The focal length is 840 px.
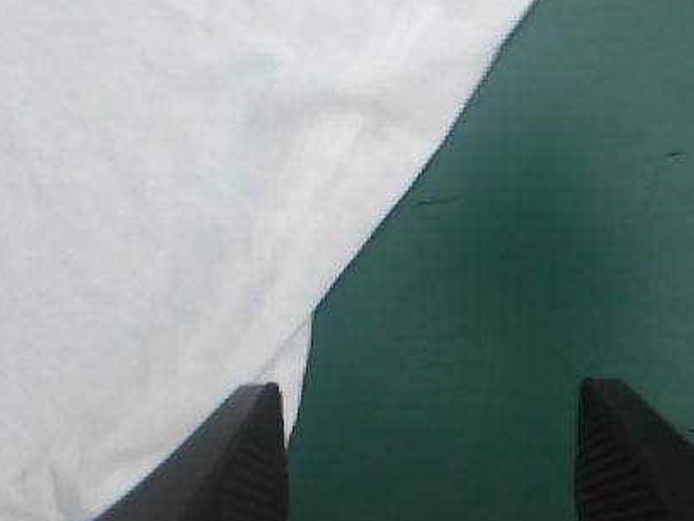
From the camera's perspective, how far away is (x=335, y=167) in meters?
0.27

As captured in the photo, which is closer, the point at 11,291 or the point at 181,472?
the point at 181,472

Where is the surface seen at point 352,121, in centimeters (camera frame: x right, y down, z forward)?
(0.2, -4.4, 26.8)

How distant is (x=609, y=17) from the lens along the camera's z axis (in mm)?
254

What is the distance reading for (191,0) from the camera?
0.27m

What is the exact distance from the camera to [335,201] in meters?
0.27

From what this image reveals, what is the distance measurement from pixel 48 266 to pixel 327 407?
0.352 feet

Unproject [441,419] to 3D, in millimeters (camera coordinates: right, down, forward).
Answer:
(32, 53, 282)

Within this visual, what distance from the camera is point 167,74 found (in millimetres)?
278

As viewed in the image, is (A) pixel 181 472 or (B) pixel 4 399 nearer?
(A) pixel 181 472

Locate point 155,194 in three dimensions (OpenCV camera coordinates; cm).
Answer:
(-6.4, -2.2, 28.7)

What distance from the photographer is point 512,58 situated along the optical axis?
0.26 metres

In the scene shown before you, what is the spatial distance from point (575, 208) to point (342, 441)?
0.11 m

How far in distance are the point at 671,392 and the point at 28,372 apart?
0.22 meters

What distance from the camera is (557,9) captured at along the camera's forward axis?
257 mm

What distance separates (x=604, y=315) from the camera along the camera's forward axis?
0.27 metres

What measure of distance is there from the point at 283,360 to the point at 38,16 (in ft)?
0.46

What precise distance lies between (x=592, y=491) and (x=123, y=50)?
0.22 m

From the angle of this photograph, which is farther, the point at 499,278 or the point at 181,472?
the point at 499,278

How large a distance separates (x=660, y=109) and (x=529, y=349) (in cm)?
8.7

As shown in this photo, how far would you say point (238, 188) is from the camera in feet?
0.91
